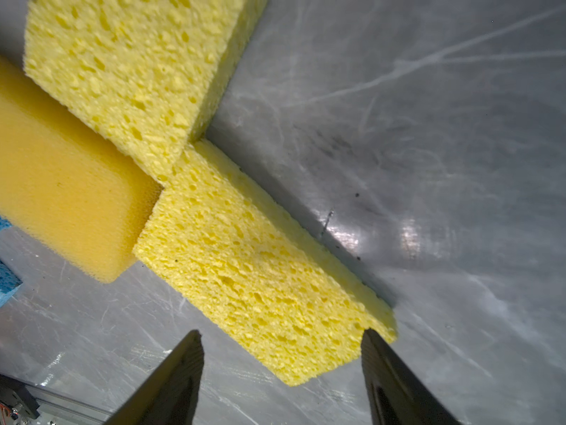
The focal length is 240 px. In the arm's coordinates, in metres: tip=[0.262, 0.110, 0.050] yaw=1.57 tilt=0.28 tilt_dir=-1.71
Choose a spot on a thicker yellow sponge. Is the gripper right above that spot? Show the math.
Thicker yellow sponge: pixel (222, 242)
Going straight down, the gripper lands at: (292, 296)
Error right in the picture ~ -0.034 m
Error up in the picture ~ 0.023 m
Picture right, in the arm's axes = (cos(yaw), sin(yaw)) = (cos(1.57), sin(1.57)) = (0.001, 1.000)
Picture up, in the arm's axes = (-sin(yaw), cos(yaw)) = (-1.000, 0.001)
Move = error right * picture right + error up * picture up = -0.034 * (0.001, 1.000) + 0.023 * (-1.000, 0.001) = (-0.023, -0.034) m
New position = tip + move = (0.262, 0.110) + (-0.023, -0.034) = (0.239, 0.076) m
Distance to move = sqrt((-0.023)**2 + (-0.034)**2) = 0.041 m
Lined up (within 0.02 m)? 0.041 >= 0.02, so no
